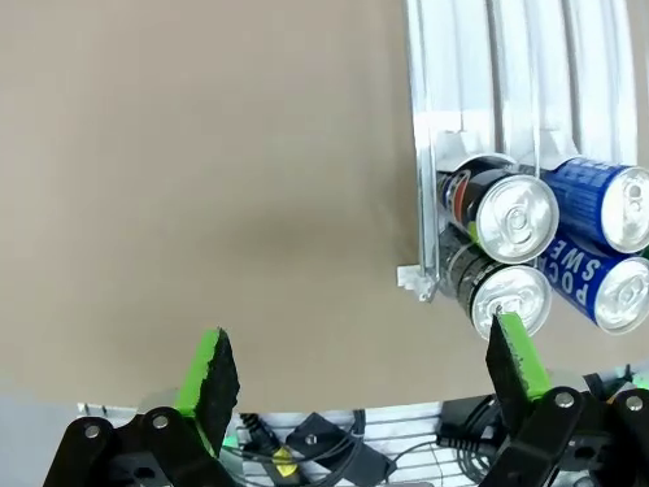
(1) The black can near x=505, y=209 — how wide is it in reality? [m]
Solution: 0.048 meters.
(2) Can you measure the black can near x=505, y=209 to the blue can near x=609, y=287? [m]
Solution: 0.085 meters.
